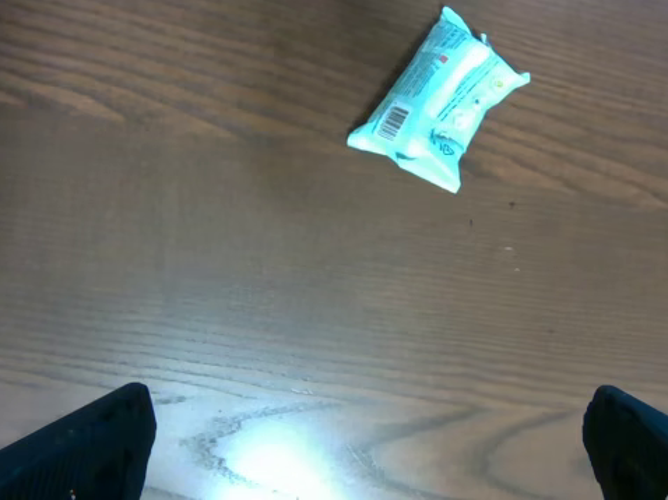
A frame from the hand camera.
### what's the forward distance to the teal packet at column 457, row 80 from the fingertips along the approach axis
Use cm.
Estimated 26.8 centimetres.

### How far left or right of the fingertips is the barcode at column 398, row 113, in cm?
Roughly 2.2 centimetres to the right for the barcode at column 398, row 113.

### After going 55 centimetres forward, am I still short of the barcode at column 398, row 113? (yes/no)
No

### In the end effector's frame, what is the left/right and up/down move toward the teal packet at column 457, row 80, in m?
To center the teal packet at column 457, row 80 on the tool axis, the gripper moves 0.064 metres to the right and 0.039 metres up.

